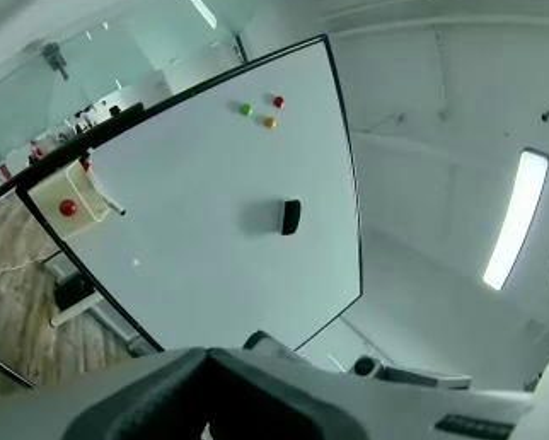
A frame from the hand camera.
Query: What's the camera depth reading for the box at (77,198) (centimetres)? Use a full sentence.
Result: The depth of the box at (77,198) is 36 centimeters.
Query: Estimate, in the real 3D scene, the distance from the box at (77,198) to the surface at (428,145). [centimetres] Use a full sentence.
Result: Measured in 3D, the distance from the box at (77,198) to the surface at (428,145) is 297 centimeters.
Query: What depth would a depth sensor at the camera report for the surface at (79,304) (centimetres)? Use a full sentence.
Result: From the viewpoint of this photo, the surface at (79,304) is 149 centimeters away.
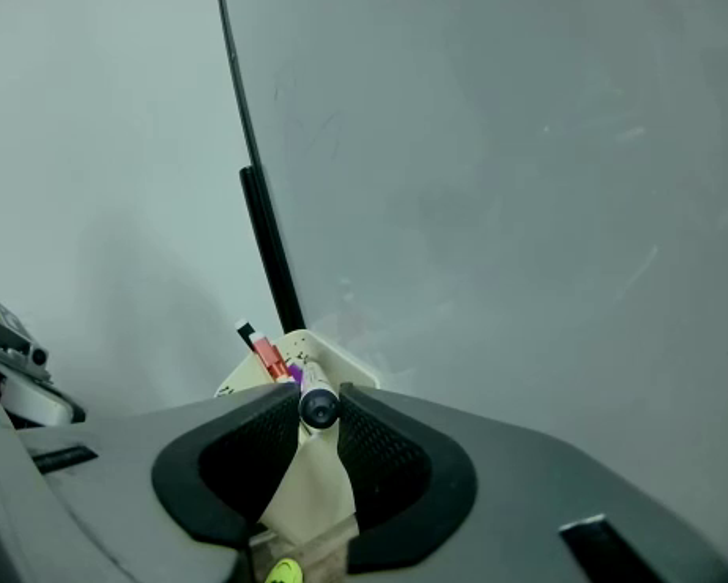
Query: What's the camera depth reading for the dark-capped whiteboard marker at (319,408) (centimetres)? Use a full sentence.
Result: The depth of the dark-capped whiteboard marker at (319,408) is 10 centimeters.
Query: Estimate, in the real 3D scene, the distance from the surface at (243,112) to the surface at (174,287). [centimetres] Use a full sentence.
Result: Measured in 3D, the distance from the surface at (243,112) to the surface at (174,287) is 36 centimeters.
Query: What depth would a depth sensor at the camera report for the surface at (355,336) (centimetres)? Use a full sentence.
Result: From the viewpoint of this photo, the surface at (355,336) is 15 centimeters away.
